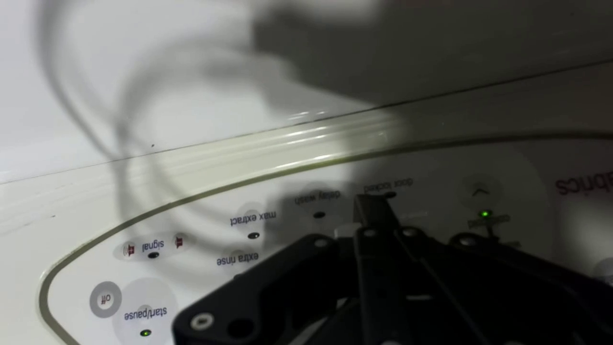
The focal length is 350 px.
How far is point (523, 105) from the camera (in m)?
0.18
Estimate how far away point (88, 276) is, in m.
0.19
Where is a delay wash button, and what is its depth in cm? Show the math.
Pixel: (105, 297)
Edges: (105, 281), (105, 317)
Size in the image = 317 - 281 = 36 px
Real size ≈ 1.9 cm
Depth = focal length × real size / size in the image = 350 × 1.9 / 36 = 18.5 cm
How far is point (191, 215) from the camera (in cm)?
19.0
